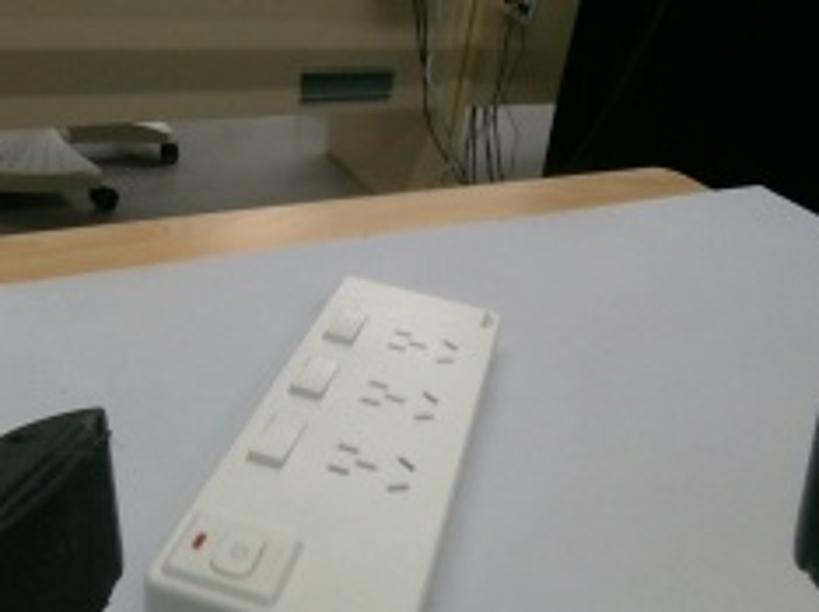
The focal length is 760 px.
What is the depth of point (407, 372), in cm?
34.1
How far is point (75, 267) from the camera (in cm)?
46.0
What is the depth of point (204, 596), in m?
0.236
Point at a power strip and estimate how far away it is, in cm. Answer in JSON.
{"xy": [344, 459], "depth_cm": 29.1}
